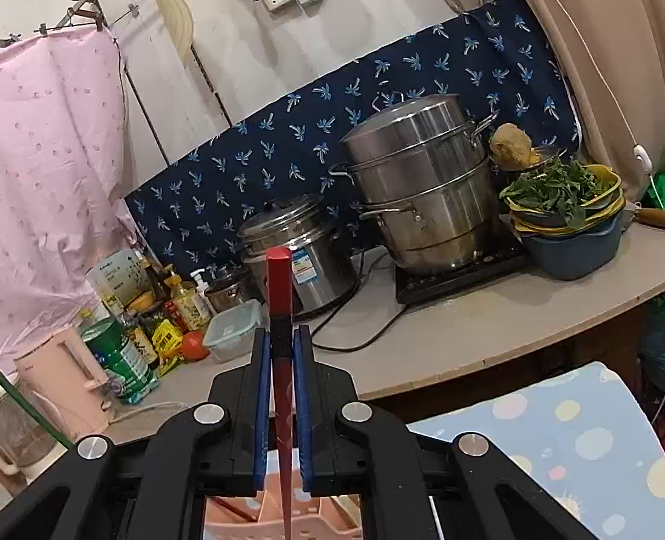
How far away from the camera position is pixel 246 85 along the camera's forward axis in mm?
1080

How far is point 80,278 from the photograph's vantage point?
3.244 ft

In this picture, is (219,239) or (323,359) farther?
(219,239)

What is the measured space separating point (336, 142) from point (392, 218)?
400 millimetres

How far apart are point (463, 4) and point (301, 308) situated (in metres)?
0.987

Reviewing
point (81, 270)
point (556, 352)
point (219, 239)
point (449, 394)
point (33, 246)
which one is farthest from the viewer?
point (219, 239)

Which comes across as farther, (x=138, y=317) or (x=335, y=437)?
(x=138, y=317)

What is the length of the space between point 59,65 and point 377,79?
1.031 m

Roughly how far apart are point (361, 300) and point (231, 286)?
1.354ft

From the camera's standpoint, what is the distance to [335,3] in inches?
37.19

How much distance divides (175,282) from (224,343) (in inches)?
13.34

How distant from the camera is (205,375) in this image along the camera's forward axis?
0.839 m

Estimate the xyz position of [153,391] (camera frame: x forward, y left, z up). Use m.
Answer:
(0.841, 0.442, -0.317)

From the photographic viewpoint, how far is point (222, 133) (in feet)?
3.405

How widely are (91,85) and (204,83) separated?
1.348 ft

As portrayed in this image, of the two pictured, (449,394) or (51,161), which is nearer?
(449,394)

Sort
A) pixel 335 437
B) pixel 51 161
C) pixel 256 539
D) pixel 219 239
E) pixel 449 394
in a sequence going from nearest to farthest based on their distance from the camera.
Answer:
pixel 335 437
pixel 256 539
pixel 449 394
pixel 51 161
pixel 219 239

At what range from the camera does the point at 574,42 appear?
2.150 ft

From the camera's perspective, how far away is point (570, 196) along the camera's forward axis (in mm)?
496

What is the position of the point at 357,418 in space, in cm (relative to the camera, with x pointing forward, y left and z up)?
(7.4, -0.6, -3.1)

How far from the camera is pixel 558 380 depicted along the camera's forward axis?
443mm

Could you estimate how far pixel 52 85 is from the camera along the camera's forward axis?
0.839 metres

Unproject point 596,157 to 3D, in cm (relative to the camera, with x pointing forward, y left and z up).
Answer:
(77.1, -70.0, 27.3)
